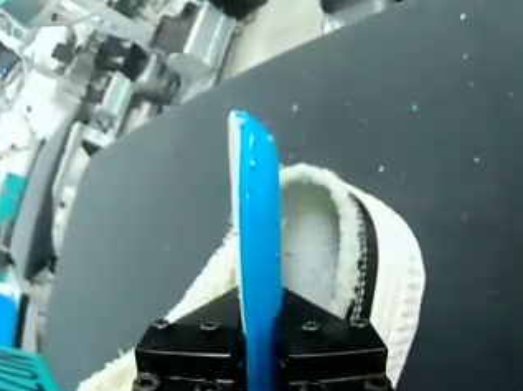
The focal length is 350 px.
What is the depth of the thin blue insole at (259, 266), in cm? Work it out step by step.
Real size ≈ 1.1 cm
Edges: (238, 268), (281, 265)
Apparent size = √((281 - 238)² + (268 - 265)²) = 43 px
Distance = focal length · real size / apparent size = 350 · 1.1 / 43 = 9.0 cm
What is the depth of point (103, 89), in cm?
300.5
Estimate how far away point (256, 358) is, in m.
0.083
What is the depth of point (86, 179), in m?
0.608
